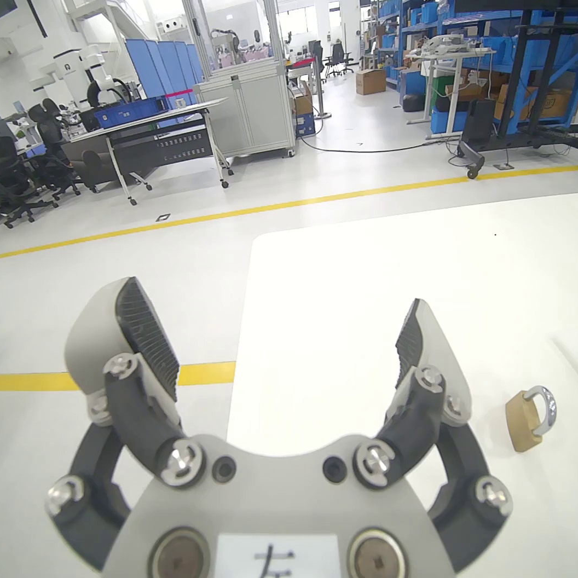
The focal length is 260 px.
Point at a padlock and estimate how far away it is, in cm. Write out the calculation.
Location: (527, 422)
Endpoints: (522, 390), (541, 442)
Span in the image = sqrt((541 - 522)**2 + (442 - 390)**2) = 55 px
Actual span ~ 4.3 cm
Depth = focal length * actual span / span in the image = 260 * 4.3 / 55 = 20.3 cm
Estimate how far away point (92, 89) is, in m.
2.87
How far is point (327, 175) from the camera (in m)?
2.45
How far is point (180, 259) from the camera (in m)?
1.86
